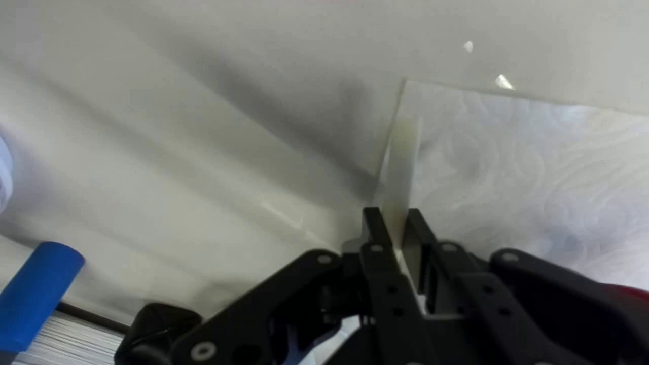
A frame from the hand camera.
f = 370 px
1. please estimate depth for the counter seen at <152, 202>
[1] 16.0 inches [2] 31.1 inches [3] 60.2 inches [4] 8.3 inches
4
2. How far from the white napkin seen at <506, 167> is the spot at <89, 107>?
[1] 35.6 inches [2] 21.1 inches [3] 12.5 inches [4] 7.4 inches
4
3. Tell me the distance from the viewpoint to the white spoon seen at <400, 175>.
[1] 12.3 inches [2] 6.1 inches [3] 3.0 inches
2
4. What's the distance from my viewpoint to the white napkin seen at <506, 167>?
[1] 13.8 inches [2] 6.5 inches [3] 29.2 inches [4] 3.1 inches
2
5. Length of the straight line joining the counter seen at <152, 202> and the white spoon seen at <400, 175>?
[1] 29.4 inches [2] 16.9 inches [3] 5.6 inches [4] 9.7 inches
3
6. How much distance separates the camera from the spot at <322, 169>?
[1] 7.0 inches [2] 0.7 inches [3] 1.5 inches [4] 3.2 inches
1
